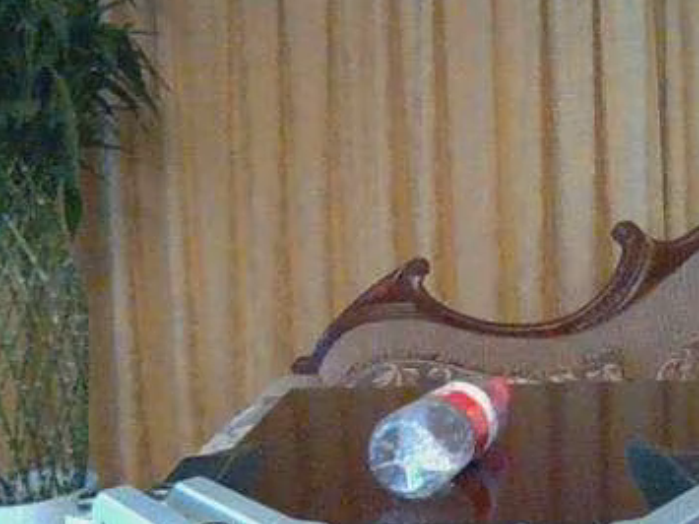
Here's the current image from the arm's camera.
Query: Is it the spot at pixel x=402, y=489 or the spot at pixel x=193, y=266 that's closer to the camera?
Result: the spot at pixel x=402, y=489
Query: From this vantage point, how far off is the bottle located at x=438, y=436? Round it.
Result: 2 ft
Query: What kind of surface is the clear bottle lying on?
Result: It is lying on a shiny, dark brown tabletop.
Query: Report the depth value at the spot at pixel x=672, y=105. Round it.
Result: 8 ft
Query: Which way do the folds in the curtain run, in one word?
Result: Vertically
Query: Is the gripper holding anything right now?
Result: No, nothing
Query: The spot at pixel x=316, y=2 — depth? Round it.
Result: 9 ft
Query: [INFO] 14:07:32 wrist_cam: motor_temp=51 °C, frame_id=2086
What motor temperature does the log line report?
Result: The log line reports a motor temperature of 51 °C.
